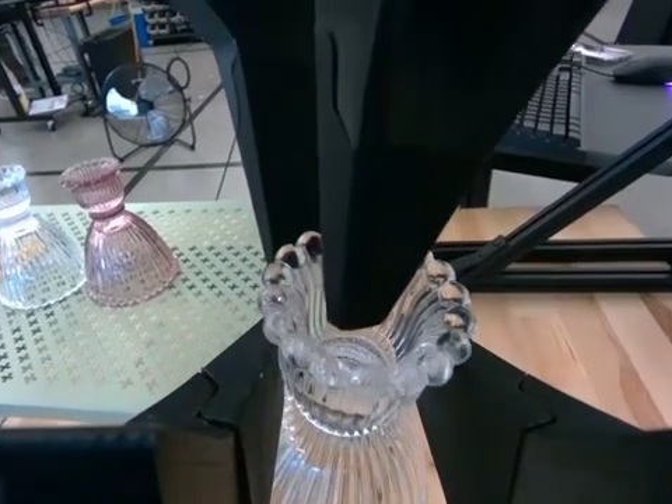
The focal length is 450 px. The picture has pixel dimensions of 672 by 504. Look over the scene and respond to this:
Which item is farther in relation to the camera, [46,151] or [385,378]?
[46,151]

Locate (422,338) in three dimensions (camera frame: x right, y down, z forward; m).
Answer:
(0.017, 0.018, 0.094)

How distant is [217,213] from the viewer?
0.416 meters

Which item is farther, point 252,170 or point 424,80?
point 252,170

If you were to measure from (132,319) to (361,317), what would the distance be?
26.5cm

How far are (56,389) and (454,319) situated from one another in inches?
10.40

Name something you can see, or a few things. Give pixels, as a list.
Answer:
- frilled cup (338,434)
- clear glass holder (16,245)

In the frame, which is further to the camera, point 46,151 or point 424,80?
point 46,151

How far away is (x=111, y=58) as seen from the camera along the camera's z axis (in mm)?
3621

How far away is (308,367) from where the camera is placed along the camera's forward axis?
0.288ft

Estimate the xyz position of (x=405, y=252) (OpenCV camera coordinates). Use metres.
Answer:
(0.012, 0.000, 0.082)

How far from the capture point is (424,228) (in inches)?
3.16

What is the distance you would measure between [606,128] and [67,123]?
415.9 centimetres

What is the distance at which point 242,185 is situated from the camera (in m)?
2.640

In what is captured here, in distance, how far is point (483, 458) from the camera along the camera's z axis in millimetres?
71

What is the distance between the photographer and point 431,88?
0.063 m

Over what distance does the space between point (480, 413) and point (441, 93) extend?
0.049m

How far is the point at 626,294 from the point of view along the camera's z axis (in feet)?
1.671
